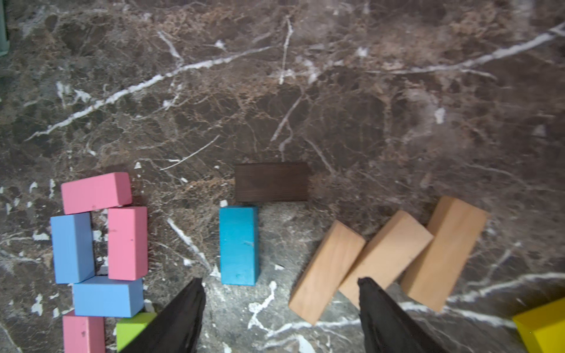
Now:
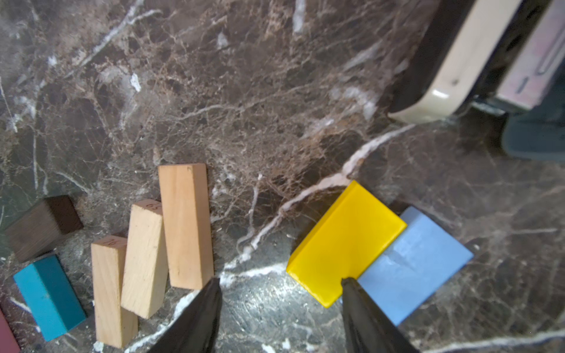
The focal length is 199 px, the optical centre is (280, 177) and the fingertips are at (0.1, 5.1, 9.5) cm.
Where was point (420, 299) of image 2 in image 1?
out of view
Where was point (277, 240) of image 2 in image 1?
[506, 298]
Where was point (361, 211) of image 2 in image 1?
out of view
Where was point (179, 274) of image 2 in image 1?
[422, 291]
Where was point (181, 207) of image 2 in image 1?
[459, 238]
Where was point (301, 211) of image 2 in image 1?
[540, 287]
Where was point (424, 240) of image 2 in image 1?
out of view
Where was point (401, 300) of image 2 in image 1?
out of view
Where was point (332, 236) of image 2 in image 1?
out of view
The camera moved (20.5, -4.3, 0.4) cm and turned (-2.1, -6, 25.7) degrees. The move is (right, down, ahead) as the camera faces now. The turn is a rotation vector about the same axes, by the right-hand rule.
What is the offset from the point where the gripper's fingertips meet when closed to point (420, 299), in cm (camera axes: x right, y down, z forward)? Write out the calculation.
In image 1: out of view, so can't triangulate
Depth ≈ 9.6 cm
Right of the camera ≈ 6.8 cm
Down from the camera ≈ 5.6 cm
Offset = (right, down, depth) − fingertips = (6.8, 5.6, 9.6) − (0.1, 5.1, 9.5) = (6.7, 0.5, 0.1) cm
Between the fingers? no
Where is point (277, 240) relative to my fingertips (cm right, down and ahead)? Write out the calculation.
In image 1: (506, 298)
Lens distortion: small
Corrected for the turn = (506, 298) rotated by (2.1, 6, -25.7) degrees = (592, 177)
Shift in x = 592 − 277 = 315 px
Pixels from centre = 592 − 280 = 312 px
Depth = (focal length × move right − pixels from centre × move ahead) / shift = (199 × 20.5 − 312 × 0.4) / 315 = (4079.5 − 124.8) / 315 = 3954.7 / 315 = 12.6 cm
Right of the camera ≈ -0.2 cm
Down from the camera ≈ 3.8 cm
Offset = (right, down, depth) − fingertips = (-0.2, 3.8, 12.6) − (0.1, 5.1, 9.5) = (-0.3, -1.3, 3.1) cm
Between the fingers? no
